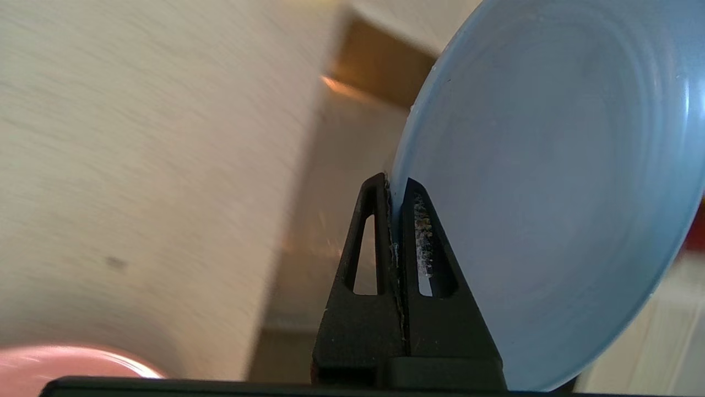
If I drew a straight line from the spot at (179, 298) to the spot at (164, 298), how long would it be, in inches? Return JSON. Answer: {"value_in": 0.4}
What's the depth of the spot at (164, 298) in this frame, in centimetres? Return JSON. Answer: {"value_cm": 26.7}
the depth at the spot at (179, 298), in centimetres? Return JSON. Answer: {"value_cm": 27.2}
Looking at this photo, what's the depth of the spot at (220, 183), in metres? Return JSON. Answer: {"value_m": 0.272}
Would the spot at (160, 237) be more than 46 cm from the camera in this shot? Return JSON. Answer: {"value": false}
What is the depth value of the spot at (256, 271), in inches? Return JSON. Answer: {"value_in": 11.6}
